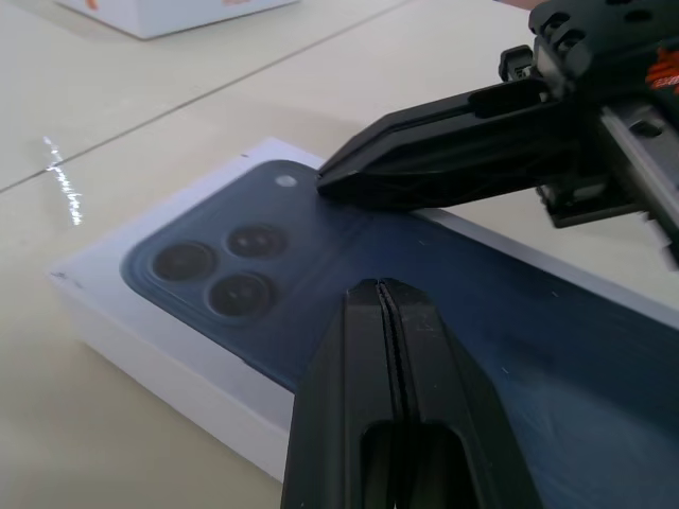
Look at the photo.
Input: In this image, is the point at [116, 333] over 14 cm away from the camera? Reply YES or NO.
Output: NO
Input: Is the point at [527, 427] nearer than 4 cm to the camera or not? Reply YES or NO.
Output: NO
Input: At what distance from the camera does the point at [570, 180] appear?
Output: 12.0 cm
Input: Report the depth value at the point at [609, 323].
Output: 11.1 cm
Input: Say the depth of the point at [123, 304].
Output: 9.9 cm
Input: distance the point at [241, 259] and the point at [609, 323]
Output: 10.0 cm
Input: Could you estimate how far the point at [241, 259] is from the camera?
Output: 11.3 cm
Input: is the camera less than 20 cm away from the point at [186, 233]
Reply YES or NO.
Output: YES
